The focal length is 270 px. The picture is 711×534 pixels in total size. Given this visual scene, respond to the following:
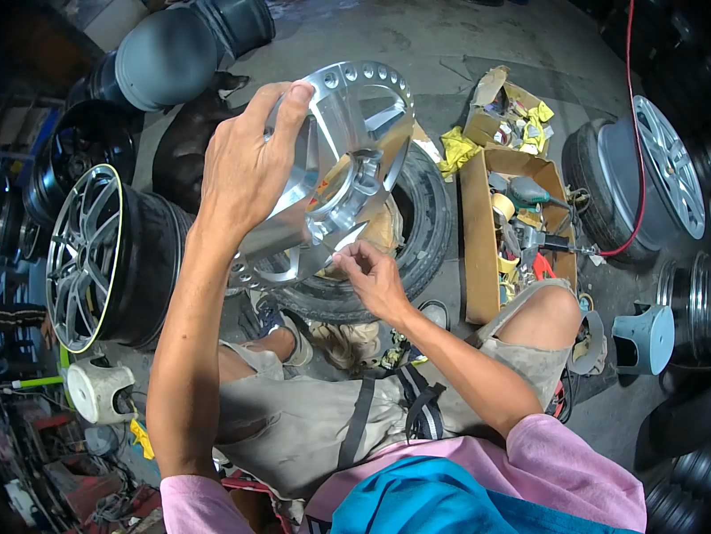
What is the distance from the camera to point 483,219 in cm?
63.0

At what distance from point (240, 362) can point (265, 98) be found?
312 mm

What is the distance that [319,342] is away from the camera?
2.331ft

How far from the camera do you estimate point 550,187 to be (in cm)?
64.8

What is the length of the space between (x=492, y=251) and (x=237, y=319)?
2.413 feet

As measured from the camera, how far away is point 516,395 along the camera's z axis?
0.28m

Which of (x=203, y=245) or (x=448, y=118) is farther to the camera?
(x=448, y=118)

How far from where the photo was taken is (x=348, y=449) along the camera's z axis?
1.077 feet

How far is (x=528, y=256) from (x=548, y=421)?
53.4 cm

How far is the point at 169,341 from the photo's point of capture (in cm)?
18.0

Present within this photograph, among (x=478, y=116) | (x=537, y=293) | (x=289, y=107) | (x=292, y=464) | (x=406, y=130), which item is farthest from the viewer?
(x=478, y=116)

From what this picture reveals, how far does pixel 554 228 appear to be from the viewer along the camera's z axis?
0.64m

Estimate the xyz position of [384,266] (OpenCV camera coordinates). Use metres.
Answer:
(0.041, -0.001, 0.386)

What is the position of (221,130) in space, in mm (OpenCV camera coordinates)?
(-107, -111, 181)

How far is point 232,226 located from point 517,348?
0.39 meters

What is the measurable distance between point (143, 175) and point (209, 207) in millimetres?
1148

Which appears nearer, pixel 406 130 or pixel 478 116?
pixel 406 130

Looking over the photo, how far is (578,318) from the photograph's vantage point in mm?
312

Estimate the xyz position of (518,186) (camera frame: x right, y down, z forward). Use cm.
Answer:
(44.0, -22.0, 62.3)

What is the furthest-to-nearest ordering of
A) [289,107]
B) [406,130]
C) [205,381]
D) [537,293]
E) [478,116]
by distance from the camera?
[478,116]
[406,130]
[537,293]
[205,381]
[289,107]

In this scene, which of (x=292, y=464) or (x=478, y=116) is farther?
(x=478, y=116)

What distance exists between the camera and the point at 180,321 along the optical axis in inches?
7.08

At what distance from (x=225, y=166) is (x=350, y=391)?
37.1cm
